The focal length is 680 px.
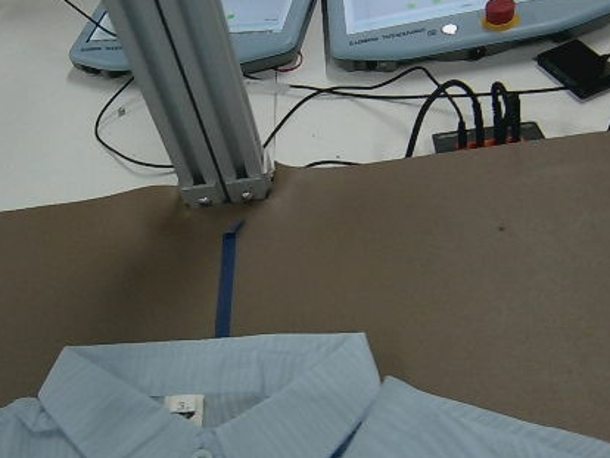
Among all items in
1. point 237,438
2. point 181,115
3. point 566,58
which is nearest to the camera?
point 237,438

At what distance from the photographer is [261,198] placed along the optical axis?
1.665ft

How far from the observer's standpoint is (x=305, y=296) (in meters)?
0.45

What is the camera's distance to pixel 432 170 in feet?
1.66

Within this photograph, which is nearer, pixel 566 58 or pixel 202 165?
pixel 202 165

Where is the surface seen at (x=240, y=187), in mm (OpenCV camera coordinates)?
(-47, -30, 498)

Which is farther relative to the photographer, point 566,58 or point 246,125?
point 566,58

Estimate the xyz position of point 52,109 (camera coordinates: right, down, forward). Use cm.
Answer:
(-31.3, -14.8, 83.3)

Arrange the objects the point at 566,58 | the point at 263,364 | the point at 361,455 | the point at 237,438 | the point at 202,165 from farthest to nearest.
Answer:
the point at 566,58 → the point at 202,165 → the point at 263,364 → the point at 237,438 → the point at 361,455

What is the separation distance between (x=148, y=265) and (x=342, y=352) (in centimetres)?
16.3

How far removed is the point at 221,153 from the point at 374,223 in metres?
0.12

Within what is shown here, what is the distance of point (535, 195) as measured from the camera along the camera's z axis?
47.6 cm

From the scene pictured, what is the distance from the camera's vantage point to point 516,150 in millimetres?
506

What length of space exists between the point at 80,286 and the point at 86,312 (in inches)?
1.03

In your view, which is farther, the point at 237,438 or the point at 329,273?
the point at 329,273

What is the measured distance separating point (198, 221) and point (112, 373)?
0.13m

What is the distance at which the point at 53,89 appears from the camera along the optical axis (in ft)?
2.83

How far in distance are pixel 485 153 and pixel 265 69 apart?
36.4 cm

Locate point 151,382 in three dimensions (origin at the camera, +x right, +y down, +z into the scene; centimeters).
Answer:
(-9.8, 9.8, 42.4)

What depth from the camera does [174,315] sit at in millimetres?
457

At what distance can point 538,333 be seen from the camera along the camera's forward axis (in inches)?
16.03

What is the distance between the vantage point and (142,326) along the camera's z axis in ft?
1.49

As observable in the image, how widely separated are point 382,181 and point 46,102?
525mm
